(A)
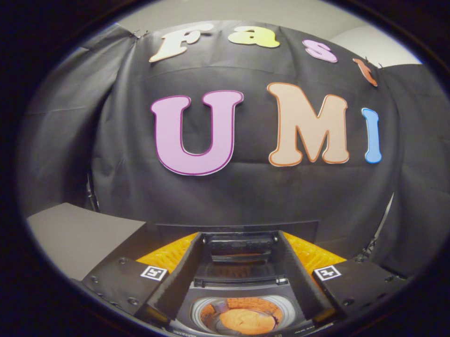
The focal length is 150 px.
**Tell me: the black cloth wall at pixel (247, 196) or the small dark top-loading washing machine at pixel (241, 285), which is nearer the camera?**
small dark top-loading washing machine

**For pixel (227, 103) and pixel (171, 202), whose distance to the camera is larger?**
pixel (171, 202)

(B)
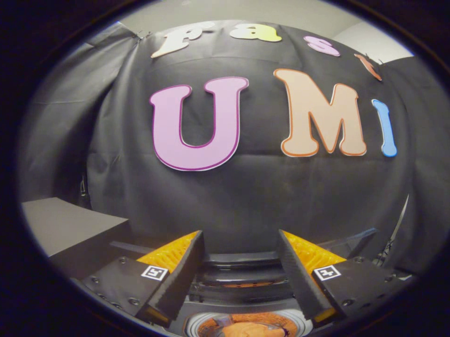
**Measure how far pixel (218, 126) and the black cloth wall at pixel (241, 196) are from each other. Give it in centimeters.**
21.3

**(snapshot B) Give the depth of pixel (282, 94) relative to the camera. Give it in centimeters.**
34.4

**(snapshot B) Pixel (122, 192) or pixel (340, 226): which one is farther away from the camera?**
pixel (122, 192)

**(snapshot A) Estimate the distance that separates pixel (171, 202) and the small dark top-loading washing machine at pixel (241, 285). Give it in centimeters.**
36.8

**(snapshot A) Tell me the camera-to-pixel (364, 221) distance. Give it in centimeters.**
45.7

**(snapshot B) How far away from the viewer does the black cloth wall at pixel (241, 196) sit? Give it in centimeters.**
39.1

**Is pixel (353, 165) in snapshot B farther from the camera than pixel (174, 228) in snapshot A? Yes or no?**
Yes.

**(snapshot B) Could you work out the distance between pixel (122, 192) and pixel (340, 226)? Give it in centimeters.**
74.5

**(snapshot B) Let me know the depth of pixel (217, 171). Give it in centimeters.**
39.1

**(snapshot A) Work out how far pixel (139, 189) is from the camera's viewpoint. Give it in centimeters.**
49.2

